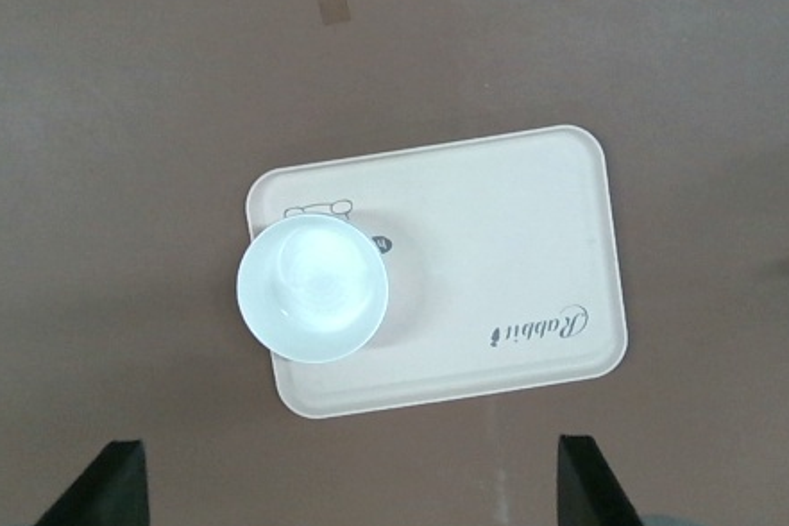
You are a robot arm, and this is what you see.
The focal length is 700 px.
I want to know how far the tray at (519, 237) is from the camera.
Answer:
59.5cm
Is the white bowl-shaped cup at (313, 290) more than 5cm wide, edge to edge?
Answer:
yes
